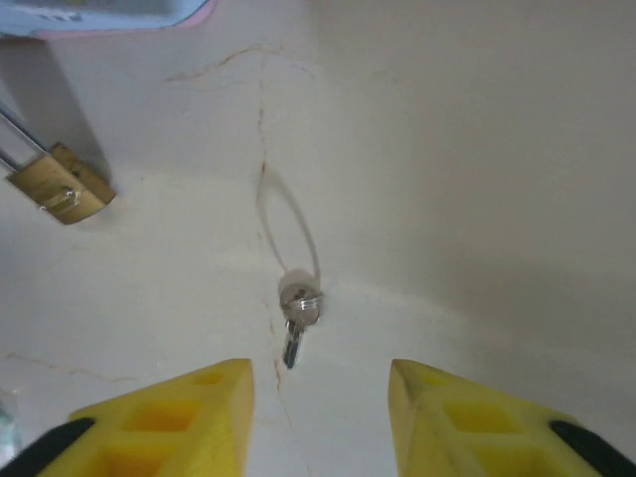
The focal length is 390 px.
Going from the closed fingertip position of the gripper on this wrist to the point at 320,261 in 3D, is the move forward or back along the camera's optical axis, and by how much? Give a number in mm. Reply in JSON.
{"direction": "forward", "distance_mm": 32}

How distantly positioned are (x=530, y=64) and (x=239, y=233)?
9.6 cm

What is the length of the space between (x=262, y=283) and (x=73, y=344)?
0.392ft

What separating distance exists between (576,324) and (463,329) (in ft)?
0.094

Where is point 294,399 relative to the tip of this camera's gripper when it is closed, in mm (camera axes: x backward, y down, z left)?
(-53, 27, 9)

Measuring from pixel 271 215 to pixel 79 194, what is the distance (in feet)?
0.232

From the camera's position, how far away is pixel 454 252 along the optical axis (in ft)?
0.359

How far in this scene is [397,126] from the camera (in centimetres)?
10.5

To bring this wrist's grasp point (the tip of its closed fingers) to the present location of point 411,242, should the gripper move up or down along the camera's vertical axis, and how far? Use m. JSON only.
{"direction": "up", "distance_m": 0.032}

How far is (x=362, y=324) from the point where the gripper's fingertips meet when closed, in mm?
36

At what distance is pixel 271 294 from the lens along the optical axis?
0.137 meters

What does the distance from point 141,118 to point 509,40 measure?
4.56 inches

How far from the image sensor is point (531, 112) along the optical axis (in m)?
0.093

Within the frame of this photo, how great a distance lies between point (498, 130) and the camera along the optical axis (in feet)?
0.317

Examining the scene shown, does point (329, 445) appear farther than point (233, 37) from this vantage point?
Yes

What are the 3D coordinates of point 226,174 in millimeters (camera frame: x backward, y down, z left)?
(-130, -21, 30)

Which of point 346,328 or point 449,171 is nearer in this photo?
point 449,171

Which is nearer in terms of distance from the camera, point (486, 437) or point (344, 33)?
point (486, 437)

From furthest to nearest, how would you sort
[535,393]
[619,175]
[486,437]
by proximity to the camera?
[535,393], [619,175], [486,437]

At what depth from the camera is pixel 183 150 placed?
0.133 meters

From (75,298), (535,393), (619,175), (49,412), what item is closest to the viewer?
(619,175)

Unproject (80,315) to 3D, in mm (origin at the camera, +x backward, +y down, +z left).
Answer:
(-181, 36, 110)

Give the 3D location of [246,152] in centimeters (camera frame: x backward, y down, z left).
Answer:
(-12.5, -2.7, 2.2)

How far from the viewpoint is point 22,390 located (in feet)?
0.726

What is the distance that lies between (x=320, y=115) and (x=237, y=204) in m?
0.041

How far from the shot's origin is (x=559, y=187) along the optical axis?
0.313ft

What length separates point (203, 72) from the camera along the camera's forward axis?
122mm
